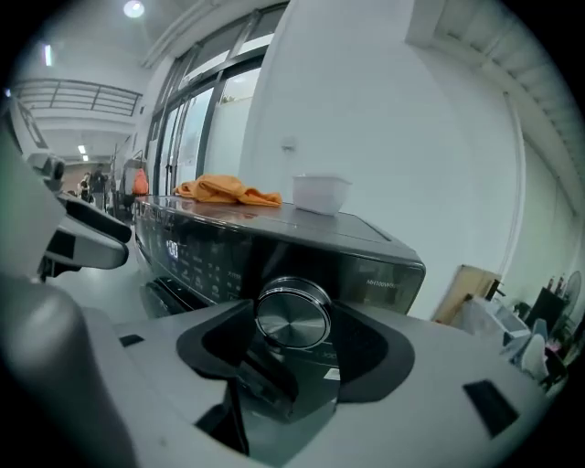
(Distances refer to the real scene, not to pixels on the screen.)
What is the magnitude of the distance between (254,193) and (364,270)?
28.4cm

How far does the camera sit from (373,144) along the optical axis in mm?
639

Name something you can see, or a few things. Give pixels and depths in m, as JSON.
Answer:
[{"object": "dial", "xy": [293, 314], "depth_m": 0.105}]

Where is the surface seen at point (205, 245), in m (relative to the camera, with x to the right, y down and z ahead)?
(-0.088, 0.013, 0.127)

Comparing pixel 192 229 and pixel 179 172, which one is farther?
pixel 179 172

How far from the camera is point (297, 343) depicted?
10.8 centimetres

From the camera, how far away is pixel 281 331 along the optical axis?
10.9cm

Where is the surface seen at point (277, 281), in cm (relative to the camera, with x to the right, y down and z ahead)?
(-1.2, 4.0, 11.2)

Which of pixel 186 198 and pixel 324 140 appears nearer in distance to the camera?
pixel 186 198

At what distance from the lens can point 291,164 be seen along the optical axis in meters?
0.840

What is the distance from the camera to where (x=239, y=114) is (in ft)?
3.882

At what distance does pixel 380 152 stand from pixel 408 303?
2.793 ft

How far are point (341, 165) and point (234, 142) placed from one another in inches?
47.07

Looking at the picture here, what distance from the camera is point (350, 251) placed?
0.096 meters

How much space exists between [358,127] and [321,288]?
92.7cm

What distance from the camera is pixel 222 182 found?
0.270m

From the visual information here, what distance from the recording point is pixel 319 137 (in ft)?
2.422

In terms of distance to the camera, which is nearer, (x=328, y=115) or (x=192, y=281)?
(x=192, y=281)
